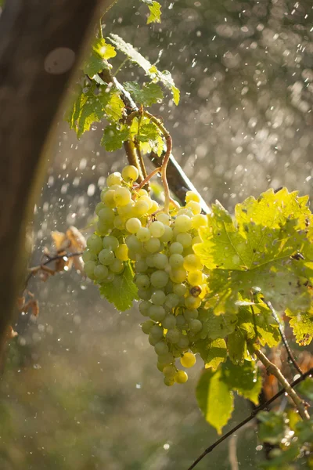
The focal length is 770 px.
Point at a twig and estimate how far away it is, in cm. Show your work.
Position in the image: (283, 338)
Endpoints: (263, 298), (300, 374)
Size in the image = sqrt((300 - 263)^2 + (374 - 298)^2) = 85 px
Actual size ≈ 7.4 cm
Distance from the camera = focal length * actual size / size in the image = 770 * 7.4 / 85 = 67.0 cm
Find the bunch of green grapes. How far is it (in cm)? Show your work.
Position in the image: (153, 265)
Endpoints: (119, 173), (186, 380)
Size in the image = sqrt((186 - 119)^2 + (380 - 173)^2) = 218 px
Actual size ≈ 18.5 cm
Distance from the camera = focal length * actual size / size in the image = 770 * 18.5 / 218 = 65.3 cm
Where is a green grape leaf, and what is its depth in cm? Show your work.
Position in the image: (146, 66)
Endpoints: (109, 34), (179, 95)
Size in the image = sqrt((179 - 109)^2 + (95 - 34)^2) = 93 px
Actual size ≈ 9.3 cm
Distance from the camera = focal length * actual size / size in the image = 770 * 9.3 / 93 = 77.0 cm
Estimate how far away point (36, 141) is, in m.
0.45
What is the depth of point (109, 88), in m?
0.75
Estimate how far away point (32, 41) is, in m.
0.45
